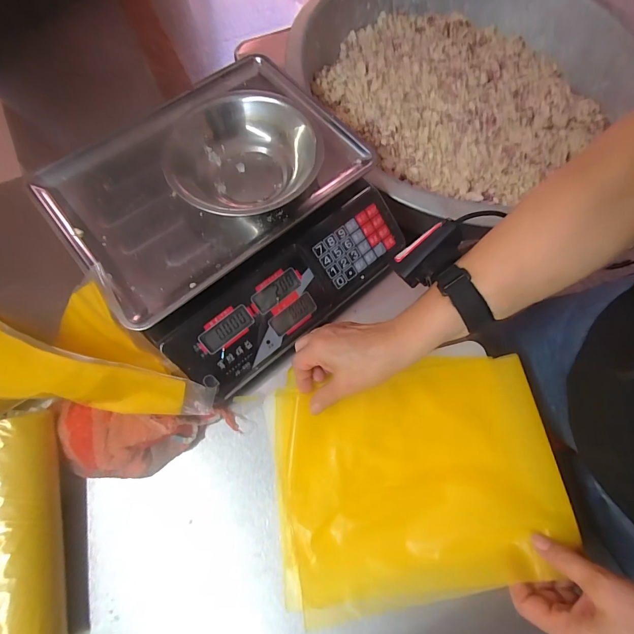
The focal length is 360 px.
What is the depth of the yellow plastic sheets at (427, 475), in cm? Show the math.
Edges: (278, 510), (554, 455)
Actual size ≈ 28.6 cm
Size in the image = sqrt((554 - 278)^2 + (510 - 455)^2) = 281 px
Distance = focal length * actual size / size in the image = 360 * 28.6 / 281 = 36.6 cm
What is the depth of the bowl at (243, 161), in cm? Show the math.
Edges: (161, 153), (324, 153)
Actual size ≈ 18.6 cm
Size in the image = 324 - 161 = 163 px
Distance = focal length * actual size / size in the image = 360 * 18.6 / 163 = 41.1 cm
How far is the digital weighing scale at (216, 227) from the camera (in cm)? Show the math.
Edges: (113, 315), (363, 144)
Actual size ≈ 35.9 cm
Size in the image = sqrt((363 - 113)^2 + (315 - 144)^2) = 303 px
Distance = focal length * actual size / size in the image = 360 * 35.9 / 303 = 42.7 cm
